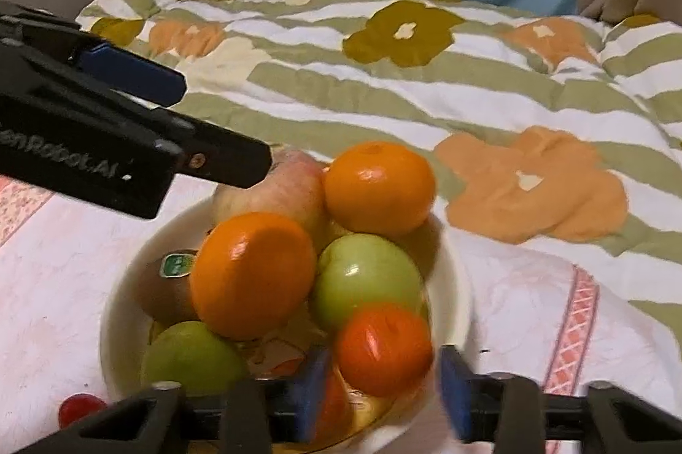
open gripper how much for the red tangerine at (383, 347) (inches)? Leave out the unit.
1.2

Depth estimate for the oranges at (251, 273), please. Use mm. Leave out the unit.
180

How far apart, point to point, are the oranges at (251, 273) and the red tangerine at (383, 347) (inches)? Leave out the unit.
2.9

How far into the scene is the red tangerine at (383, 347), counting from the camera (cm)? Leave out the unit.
13.4

